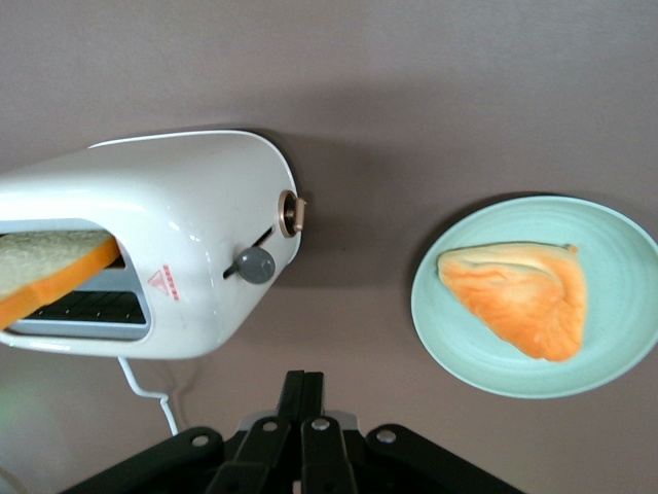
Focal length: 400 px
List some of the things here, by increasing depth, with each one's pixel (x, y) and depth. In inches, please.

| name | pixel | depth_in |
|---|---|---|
| bread slice | [37, 270] | 8.7 |
| white toaster | [203, 224] | 8.9 |
| triangular bread pastry | [533, 296] | 12.0 |
| light blue plate | [619, 259] | 12.4 |

